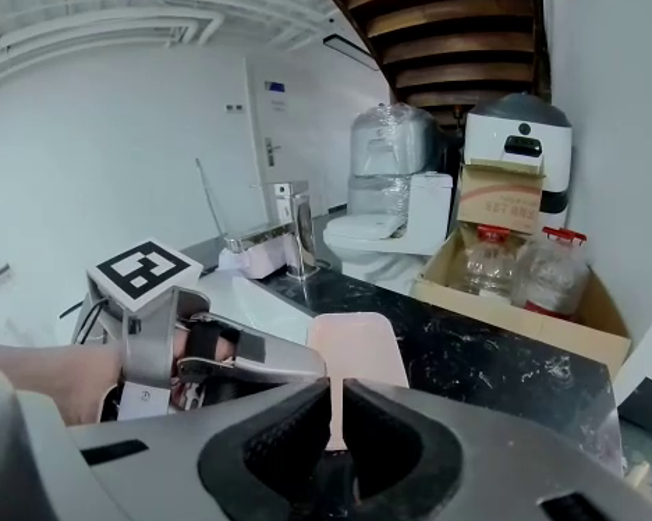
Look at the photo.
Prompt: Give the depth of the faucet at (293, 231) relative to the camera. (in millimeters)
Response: 345

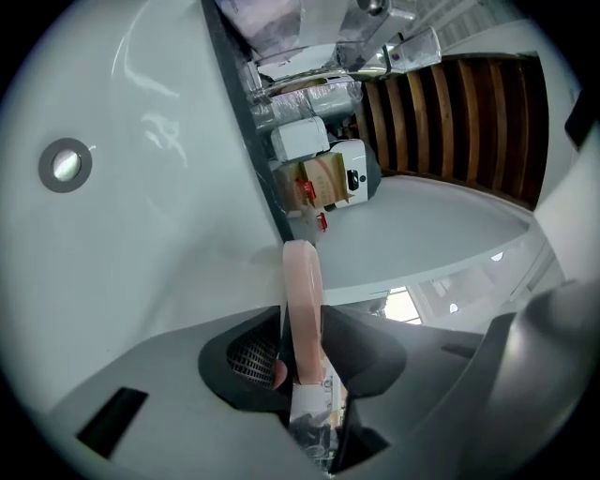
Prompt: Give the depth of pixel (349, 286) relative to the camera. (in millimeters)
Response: 686

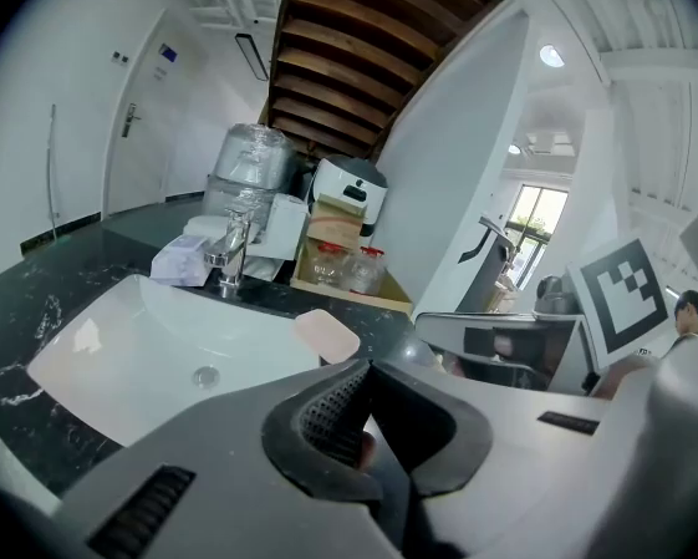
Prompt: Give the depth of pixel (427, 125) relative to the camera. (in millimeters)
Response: 1135

